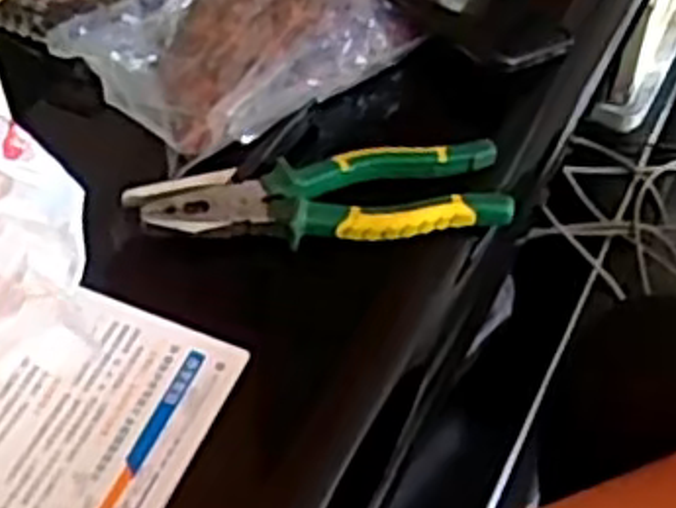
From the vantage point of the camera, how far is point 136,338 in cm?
54.8

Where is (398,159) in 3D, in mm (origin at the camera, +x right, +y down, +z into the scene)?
(33, -51, 601)

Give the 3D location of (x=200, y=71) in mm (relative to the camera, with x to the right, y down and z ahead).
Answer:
(-78, -104, 626)

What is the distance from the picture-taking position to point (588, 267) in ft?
3.209

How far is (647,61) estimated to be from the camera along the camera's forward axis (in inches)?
43.65

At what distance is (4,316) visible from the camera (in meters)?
0.406

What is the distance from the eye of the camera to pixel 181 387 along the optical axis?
0.533 m

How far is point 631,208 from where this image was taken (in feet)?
3.328

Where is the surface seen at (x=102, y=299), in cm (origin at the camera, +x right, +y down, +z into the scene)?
(-11.7, 2.2, 55.7)

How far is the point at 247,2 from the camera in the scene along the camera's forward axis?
2.103 ft

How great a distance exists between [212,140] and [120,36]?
0.277 ft

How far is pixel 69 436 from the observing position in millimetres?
518

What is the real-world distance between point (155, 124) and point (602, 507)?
323mm

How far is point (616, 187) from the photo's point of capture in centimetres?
103.1
